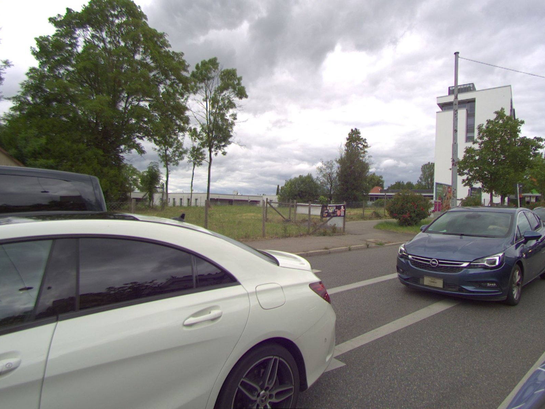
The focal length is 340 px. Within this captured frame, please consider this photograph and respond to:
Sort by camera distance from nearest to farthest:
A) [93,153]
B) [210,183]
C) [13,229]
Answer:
1. [13,229]
2. [93,153]
3. [210,183]

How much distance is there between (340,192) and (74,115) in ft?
150

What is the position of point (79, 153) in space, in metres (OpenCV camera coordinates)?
(-12.84, -3.25, 22.67)

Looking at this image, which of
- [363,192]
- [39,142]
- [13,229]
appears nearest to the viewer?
[13,229]

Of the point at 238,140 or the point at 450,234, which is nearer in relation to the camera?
the point at 450,234

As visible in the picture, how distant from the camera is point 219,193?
61.1m

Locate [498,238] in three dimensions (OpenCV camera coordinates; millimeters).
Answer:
(3511, 505, 5216)

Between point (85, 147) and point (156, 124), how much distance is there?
4707mm

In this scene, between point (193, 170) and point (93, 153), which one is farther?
point (193, 170)

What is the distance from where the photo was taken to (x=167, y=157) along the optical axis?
132 feet

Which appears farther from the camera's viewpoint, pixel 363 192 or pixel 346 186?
pixel 363 192

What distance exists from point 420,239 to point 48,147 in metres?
22.0

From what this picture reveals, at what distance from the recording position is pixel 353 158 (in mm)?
59477

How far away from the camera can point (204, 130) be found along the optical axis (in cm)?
3308

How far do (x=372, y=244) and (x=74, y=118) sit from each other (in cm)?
2125

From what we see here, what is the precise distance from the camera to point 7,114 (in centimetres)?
1875

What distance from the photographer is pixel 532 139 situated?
79.0 ft

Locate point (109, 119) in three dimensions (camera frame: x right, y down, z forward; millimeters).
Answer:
(-10870, -5442, 22725)

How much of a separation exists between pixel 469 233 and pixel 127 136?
87.8 ft

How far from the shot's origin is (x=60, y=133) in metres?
21.3

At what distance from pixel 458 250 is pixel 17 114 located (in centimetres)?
2255

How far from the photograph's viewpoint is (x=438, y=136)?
241ft

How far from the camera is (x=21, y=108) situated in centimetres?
2163
